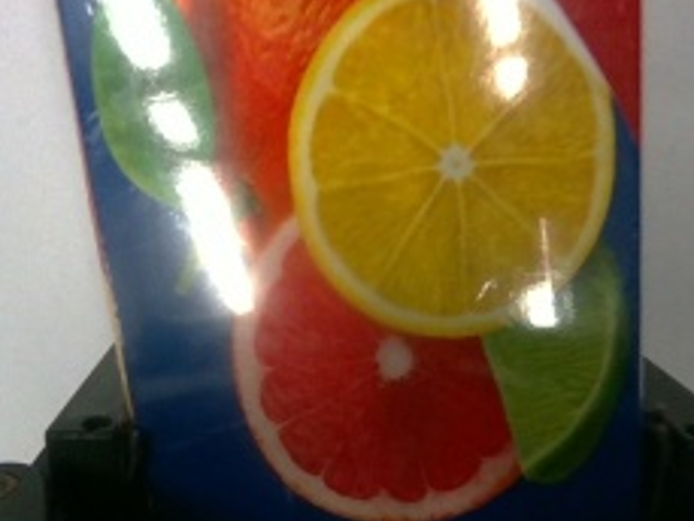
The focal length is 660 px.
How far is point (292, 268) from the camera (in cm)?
5.5
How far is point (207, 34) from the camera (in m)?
0.05
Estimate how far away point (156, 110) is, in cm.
5.2
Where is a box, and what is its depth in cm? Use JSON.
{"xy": [359, 134], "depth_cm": 5.2}
